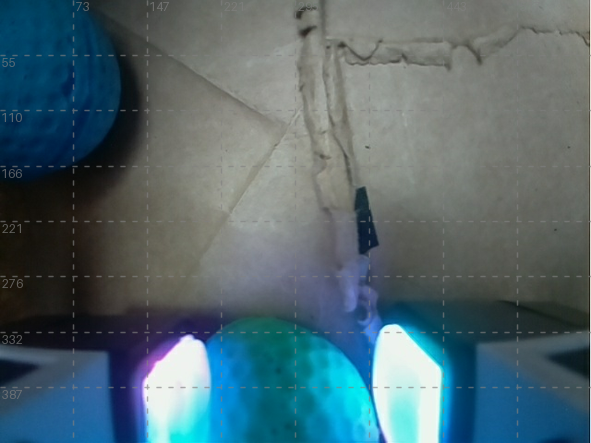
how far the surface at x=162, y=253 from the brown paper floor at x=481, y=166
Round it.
8 cm

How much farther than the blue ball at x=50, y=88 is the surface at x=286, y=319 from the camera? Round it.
2 cm

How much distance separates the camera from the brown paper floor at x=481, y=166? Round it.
6 cm

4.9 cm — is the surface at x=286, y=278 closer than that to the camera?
no

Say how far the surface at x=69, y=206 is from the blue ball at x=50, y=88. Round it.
4 cm

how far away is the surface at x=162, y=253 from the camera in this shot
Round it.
8 cm

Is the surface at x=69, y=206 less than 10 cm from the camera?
yes

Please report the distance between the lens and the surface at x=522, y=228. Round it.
6 cm

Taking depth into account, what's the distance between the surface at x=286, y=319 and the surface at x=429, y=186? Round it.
4 cm

